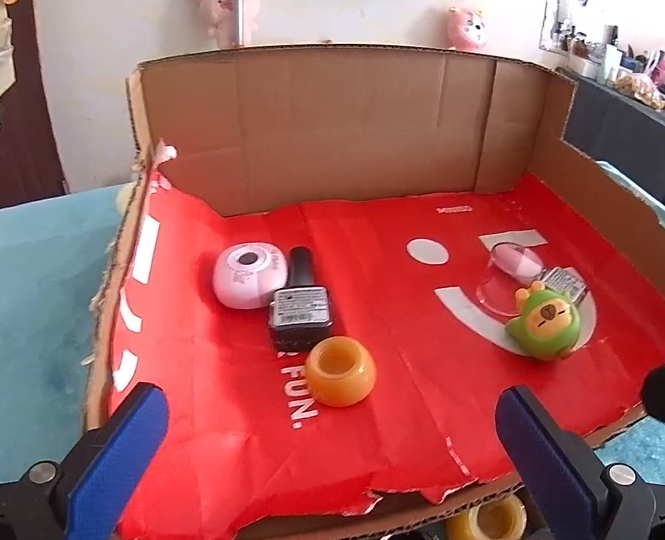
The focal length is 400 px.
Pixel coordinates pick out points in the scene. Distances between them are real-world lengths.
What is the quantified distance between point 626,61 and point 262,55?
1.592m

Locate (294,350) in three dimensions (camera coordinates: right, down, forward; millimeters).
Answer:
(-21, 45, 220)

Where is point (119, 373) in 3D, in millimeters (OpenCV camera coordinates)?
(-91, 44, 149)

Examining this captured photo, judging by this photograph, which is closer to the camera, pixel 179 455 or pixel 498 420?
pixel 498 420

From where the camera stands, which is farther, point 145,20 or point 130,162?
point 130,162

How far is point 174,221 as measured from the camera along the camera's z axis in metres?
0.265

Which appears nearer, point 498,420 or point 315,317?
point 498,420

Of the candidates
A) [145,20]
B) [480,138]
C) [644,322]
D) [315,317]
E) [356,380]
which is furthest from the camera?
[145,20]

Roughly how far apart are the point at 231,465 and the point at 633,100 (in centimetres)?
154.5

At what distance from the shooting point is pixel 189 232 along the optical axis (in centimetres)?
26.5

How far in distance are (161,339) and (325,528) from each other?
0.125 m

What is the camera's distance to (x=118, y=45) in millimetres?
986

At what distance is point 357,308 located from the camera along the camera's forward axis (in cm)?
24.7

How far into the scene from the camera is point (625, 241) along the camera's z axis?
0.857 ft

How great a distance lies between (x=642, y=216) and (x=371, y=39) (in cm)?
112.5

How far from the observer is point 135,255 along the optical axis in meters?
0.207

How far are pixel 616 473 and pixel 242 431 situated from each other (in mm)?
161

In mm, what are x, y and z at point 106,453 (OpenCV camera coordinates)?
(-50, 41, 71)

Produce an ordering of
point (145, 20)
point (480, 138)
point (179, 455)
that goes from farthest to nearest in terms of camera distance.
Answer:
point (145, 20), point (480, 138), point (179, 455)

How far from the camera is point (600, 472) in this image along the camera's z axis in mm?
63

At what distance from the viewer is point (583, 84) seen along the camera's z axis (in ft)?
3.585

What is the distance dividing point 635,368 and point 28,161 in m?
1.444

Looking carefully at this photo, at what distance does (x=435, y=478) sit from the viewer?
0.155 metres
